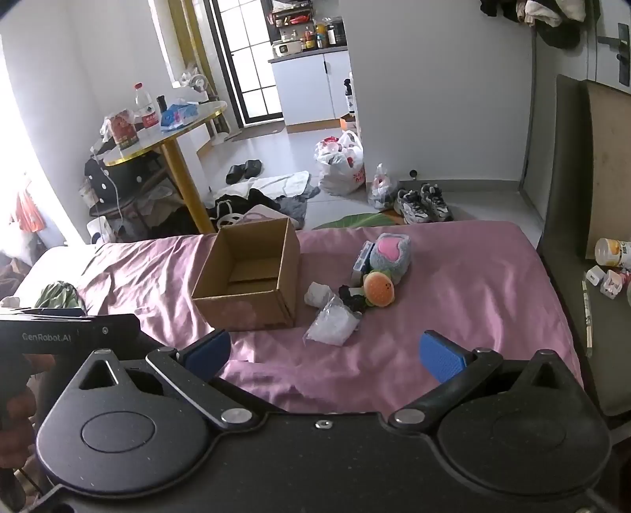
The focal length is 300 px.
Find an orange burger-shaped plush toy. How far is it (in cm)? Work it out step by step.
Pixel: (378, 283)
Edges: (378, 271), (378, 306)
Size in pixels = 306 - 271 = 35 px
Physical size ≈ 5.6 cm
Distance from the camera = focal length * physical size / size in pixels = 300 * 5.6 / 35 = 48.0 cm
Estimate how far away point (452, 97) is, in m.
1.130
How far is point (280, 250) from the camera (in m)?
0.598
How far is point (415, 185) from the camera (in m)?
1.409
